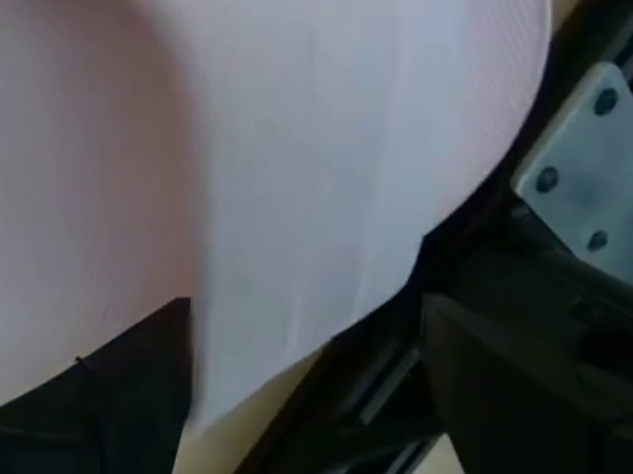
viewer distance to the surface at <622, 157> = 21.0 centimetres
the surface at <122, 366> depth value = 7.0 centimetres
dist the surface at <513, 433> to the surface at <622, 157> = 16.9 centimetres
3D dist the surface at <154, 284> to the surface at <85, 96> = 6.1 centimetres
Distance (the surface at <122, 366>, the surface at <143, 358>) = 0.3 centimetres
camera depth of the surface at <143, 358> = 7.3 centimetres
